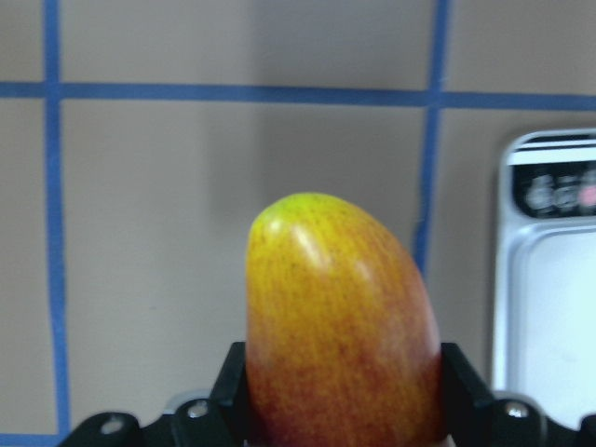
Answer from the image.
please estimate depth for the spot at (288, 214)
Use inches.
5.4 in.
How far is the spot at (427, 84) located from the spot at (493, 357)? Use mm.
181 mm.
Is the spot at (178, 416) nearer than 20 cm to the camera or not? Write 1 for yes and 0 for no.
1
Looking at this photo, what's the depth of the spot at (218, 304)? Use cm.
29.4 cm.
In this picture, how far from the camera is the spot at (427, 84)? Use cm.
27.2 cm.
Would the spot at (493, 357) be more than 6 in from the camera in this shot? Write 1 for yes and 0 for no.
1
